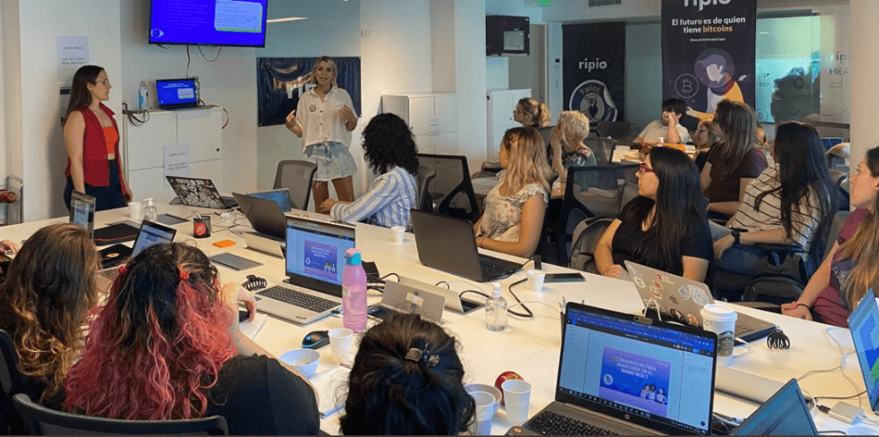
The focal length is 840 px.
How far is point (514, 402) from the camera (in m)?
2.176
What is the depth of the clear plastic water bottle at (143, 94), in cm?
660.9
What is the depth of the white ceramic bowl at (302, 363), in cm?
254.7
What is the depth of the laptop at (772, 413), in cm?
171.4
